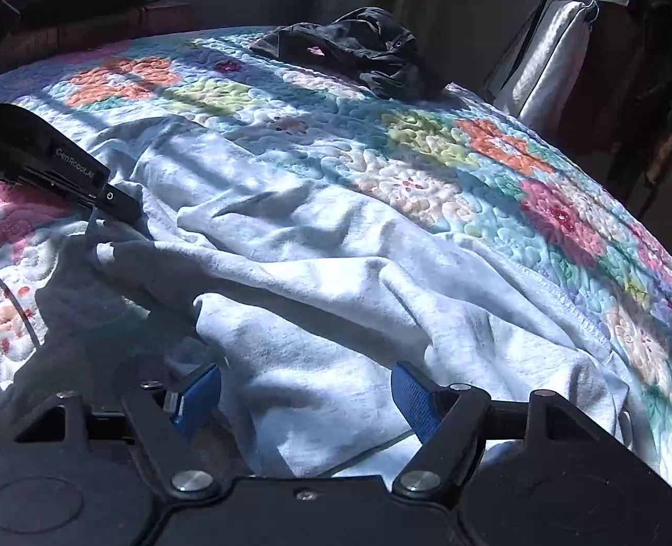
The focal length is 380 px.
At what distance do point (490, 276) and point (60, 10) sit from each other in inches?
30.29

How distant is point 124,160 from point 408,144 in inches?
13.39

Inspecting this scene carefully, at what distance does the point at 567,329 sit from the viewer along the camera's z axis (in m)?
0.24

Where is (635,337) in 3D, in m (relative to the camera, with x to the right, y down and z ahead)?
(0.349, 0.071, 0.344)

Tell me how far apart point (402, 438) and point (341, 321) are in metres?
0.06

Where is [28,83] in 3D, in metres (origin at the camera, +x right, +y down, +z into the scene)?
(-0.445, -0.288, 0.384)

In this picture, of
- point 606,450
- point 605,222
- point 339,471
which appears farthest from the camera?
point 605,222

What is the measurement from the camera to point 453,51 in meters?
1.14

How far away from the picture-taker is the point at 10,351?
0.570ft

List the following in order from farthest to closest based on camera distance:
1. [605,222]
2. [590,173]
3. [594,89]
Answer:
[590,173] → [594,89] → [605,222]

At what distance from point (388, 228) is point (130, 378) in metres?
0.20

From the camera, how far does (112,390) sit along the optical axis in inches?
7.13

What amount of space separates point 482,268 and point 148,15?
29.90 inches

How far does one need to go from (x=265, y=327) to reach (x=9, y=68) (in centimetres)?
69.4

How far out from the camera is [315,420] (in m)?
0.16

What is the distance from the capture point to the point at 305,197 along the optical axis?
29.8 cm

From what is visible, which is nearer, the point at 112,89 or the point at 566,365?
the point at 566,365

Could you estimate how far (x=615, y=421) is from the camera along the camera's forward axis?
0.539ft

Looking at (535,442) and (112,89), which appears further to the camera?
(112,89)

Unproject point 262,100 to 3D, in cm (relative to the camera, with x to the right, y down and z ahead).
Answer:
(-9.1, -22.2, 45.6)

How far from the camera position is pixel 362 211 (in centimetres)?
28.8

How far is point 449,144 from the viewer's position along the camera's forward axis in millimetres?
512

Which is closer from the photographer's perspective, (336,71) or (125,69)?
(125,69)
